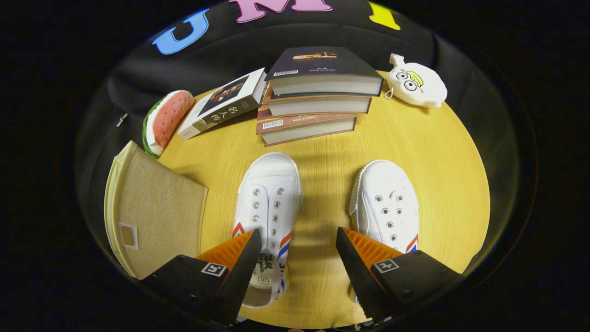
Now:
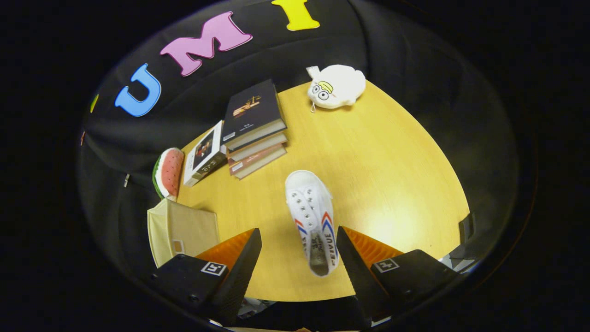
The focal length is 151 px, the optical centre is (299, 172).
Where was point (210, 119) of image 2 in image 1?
[242, 71]
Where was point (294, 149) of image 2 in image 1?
[363, 129]
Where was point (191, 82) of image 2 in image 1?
[242, 29]
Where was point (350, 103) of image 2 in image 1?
[434, 106]
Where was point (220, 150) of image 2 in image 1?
[253, 94]
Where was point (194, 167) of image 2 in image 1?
[202, 112]
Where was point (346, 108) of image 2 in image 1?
[423, 110]
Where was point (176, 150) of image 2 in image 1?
[188, 93]
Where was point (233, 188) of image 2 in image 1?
[248, 156]
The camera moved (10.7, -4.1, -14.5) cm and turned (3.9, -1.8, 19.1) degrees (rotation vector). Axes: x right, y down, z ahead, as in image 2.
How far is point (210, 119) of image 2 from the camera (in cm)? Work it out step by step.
In image 1: (242, 71)
Lens distortion: too large to triangulate
Estimated depth ≈ 69.0 cm
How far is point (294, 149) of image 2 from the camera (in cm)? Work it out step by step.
In image 1: (363, 129)
Lens distortion: too large to triangulate
Estimated depth ≈ 40.4 cm
